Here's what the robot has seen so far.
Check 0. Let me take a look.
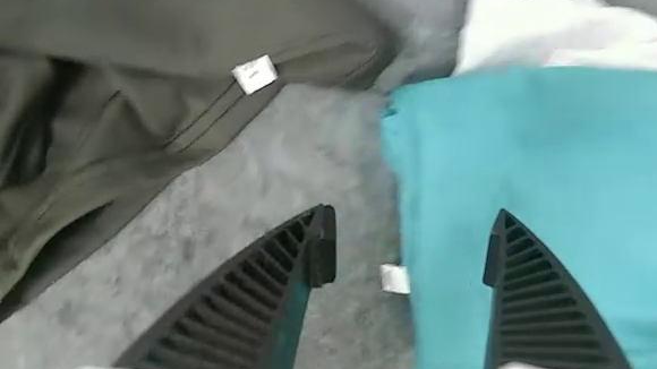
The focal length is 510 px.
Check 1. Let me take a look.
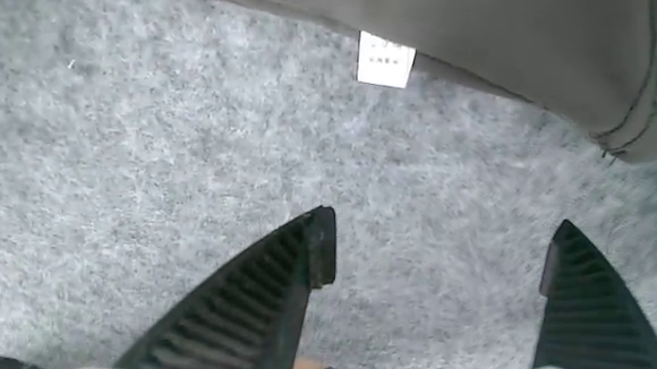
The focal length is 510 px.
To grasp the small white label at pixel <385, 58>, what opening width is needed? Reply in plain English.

The small white label at pixel <385, 58> is roughly 16 millimeters across.

